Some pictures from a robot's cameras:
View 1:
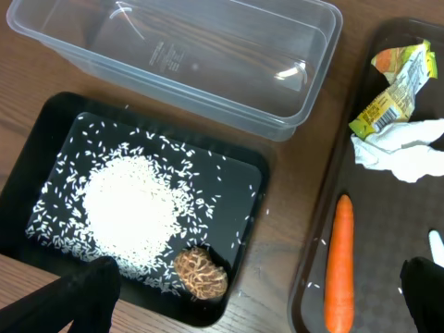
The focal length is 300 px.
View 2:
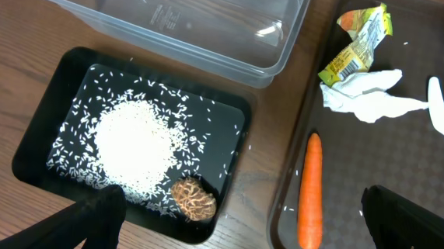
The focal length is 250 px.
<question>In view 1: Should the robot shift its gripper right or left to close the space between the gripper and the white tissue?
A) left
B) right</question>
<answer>B)</answer>
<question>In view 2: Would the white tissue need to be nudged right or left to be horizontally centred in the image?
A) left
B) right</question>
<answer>A)</answer>
